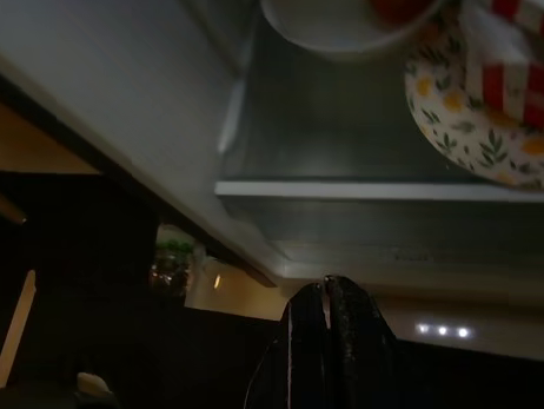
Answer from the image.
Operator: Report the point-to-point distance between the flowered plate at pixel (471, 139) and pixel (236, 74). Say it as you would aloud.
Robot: Twenty-three centimetres.
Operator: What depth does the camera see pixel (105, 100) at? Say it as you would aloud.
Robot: Thirty-one centimetres.
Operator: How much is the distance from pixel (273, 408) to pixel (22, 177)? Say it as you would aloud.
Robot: Ninety-seven centimetres.
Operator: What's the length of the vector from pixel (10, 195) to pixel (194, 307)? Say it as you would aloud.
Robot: Forty-seven centimetres.
